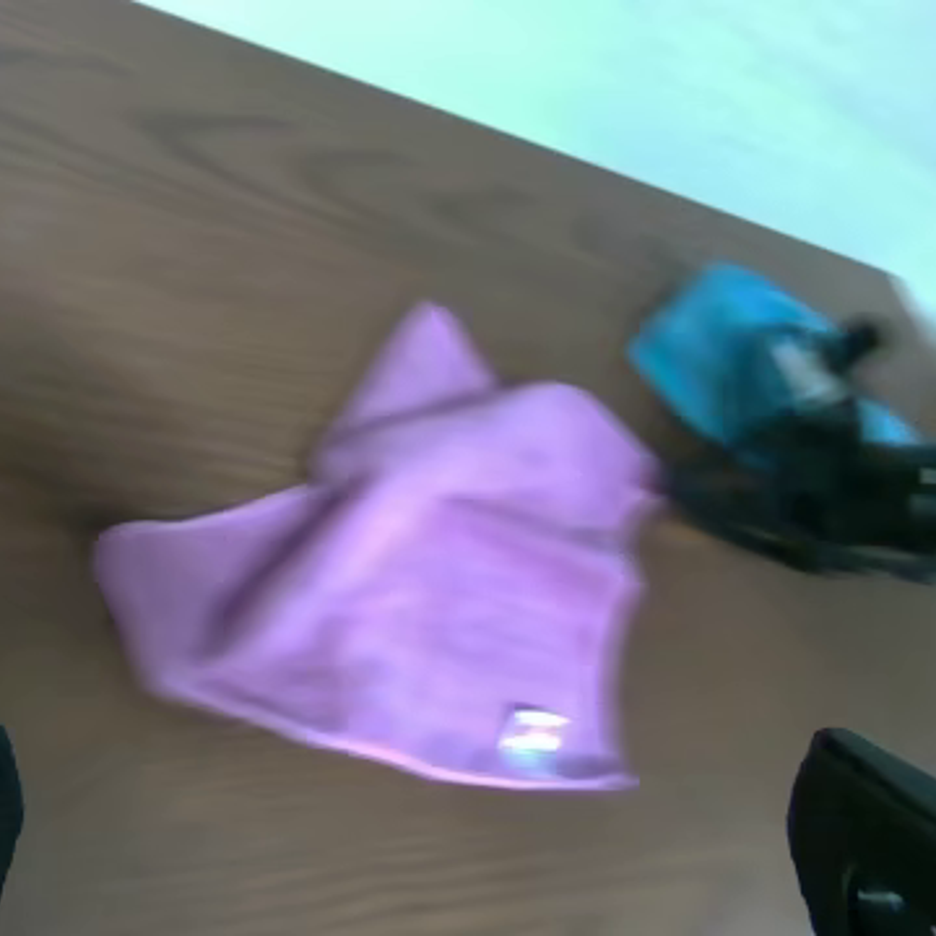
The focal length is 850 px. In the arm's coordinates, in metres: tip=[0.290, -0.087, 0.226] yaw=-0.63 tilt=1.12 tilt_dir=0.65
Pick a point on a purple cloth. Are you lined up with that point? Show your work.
Purple cloth: at (380, 612)
Spot straight below the gripper: (4, 926)
Error right in the picture ≈ 0.129 m
Error up in the picture ≈ 0.135 m
Picture right, in the arm's axes = (cos(yaw), sin(yaw)) = (cos(-0.63), sin(-0.63)) = (0.808, -0.589)
Picture up, in the arm's axes = (-sin(yaw), cos(yaw)) = (0.589, 0.808)
Move = error right × picture right + error up × picture up = 0.129 × (0.808, -0.589) + 0.135 × (0.589, 0.808) = (0.184, 0.033) m
Goal = tip + move = (0.290, -0.087) + (0.184, 0.033) = (0.474, -0.054) m
Length of the move = √(0.184² + 0.033²) = 0.187 m
Lined up (within 0.02 m)? 0.187 ≥ 0.02, so no
